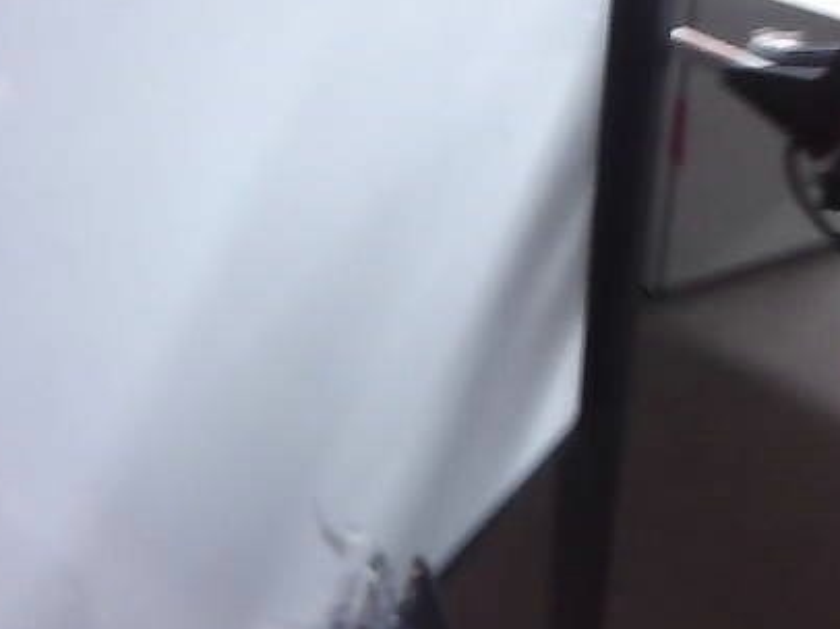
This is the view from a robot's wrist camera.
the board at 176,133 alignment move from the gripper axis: Left: 76 mm / down: 25 mm.
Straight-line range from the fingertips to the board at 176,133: 189 mm.
